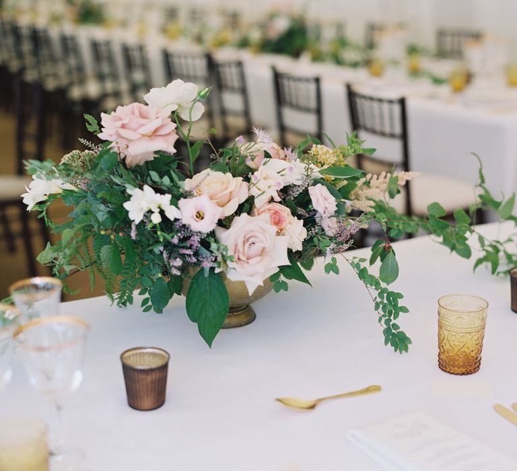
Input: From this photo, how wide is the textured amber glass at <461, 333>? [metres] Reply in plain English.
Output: Edge to edge, the textured amber glass at <461, 333> spans 0.07 meters.
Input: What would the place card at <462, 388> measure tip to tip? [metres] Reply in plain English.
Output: Taking its longest dimension, the place card at <462, 388> measures about 0.09 meters.
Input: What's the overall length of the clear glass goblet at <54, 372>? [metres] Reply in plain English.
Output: The actual length of the clear glass goblet at <54, 372> is close to 0.19 meters.
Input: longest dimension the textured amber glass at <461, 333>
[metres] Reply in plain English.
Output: The physical length of the textured amber glass at <461, 333> comes to roughly 0.12 meters.
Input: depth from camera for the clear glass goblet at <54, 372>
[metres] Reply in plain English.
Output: The estimated depth of the clear glass goblet at <54, 372> from the camera is 1.42 meters.
